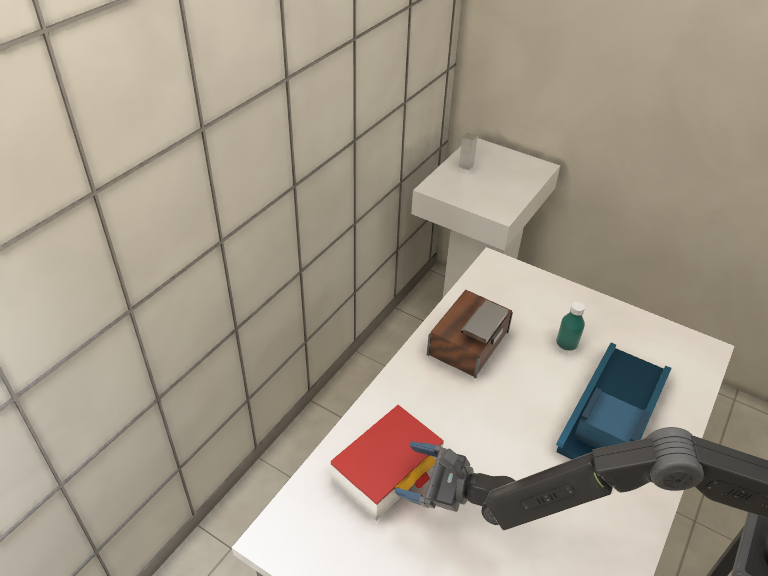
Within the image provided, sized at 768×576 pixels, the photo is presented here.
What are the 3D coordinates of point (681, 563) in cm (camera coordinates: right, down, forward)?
(93.0, 86.1, 216.1)

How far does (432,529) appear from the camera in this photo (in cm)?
136.3

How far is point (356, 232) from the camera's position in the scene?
238.9 centimetres

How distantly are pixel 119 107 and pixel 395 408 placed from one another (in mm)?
821

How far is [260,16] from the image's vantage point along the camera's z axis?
155.9 cm

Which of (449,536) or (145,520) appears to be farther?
(145,520)

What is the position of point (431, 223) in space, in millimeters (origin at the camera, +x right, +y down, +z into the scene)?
(204, -277, 2969)

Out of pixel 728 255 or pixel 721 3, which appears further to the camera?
pixel 728 255

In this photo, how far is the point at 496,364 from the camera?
168.5cm

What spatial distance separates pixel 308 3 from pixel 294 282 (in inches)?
32.62

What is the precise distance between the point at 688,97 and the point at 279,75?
1298 millimetres

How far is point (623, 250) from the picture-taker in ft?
8.560

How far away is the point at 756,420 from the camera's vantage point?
2579 millimetres

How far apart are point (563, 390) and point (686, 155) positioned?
1.093 metres

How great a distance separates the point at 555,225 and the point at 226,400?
143.4cm

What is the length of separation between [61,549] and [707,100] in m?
2.208

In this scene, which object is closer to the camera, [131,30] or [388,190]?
[131,30]

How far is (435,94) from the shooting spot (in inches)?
98.61

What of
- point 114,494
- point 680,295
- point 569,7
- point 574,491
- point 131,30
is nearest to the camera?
point 574,491

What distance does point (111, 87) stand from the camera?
4.227ft

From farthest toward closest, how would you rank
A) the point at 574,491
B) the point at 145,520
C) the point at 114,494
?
the point at 145,520 > the point at 114,494 > the point at 574,491

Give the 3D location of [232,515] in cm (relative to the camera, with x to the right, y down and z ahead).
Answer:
(-49.0, 73.6, 223.8)

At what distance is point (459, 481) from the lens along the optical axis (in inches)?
49.86
